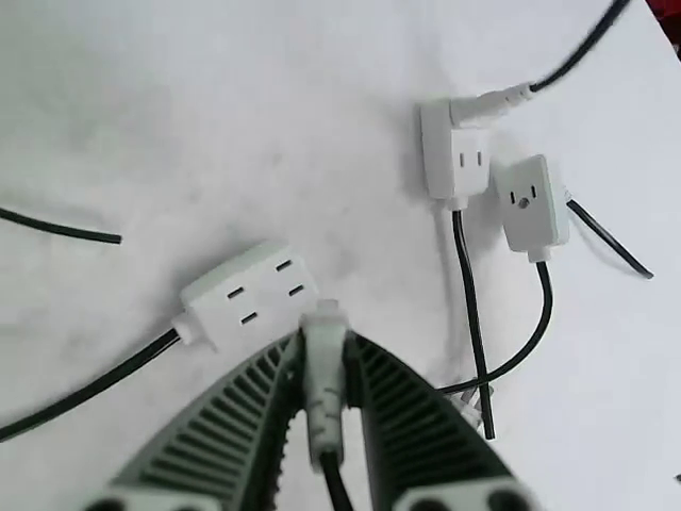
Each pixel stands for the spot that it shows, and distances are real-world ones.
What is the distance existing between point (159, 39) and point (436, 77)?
124 mm

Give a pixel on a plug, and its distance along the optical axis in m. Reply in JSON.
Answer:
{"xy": [321, 384], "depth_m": 0.114}

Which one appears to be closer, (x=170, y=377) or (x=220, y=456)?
(x=220, y=456)

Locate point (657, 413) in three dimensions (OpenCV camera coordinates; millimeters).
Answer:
(253, 127, 373)

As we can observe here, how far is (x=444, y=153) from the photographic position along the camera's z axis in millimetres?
221

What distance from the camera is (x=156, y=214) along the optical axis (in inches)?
7.24

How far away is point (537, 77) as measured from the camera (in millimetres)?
254

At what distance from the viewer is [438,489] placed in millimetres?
78

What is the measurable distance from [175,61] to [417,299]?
0.15m

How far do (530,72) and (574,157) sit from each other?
60 millimetres

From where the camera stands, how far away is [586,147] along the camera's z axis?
0.28 m

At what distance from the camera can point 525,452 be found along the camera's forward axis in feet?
1.00

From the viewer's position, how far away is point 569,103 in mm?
272

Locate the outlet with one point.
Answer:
(247, 293)

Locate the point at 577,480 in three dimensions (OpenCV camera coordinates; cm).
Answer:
(17.4, 16.3, 34.1)

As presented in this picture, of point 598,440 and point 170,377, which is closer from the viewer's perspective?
point 170,377

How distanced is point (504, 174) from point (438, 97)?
5.2 centimetres

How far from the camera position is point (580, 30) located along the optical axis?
0.862 feet
